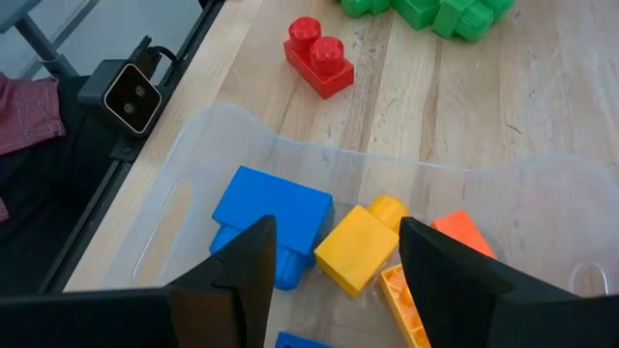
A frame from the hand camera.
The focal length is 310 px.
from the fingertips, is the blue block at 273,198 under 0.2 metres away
Yes.
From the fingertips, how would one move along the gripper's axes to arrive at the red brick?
In the end effector's own frame, reaching the red brick takes a move of 0.004 metres left, 0.057 metres up and 0.159 metres forward.
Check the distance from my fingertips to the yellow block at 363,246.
The yellow block at 363,246 lies roughly 0.064 metres from the fingertips.
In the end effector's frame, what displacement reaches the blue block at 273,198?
In the end effector's own frame, reaching the blue block at 273,198 takes a move of 0.033 metres left, 0.022 metres down and 0.073 metres forward.
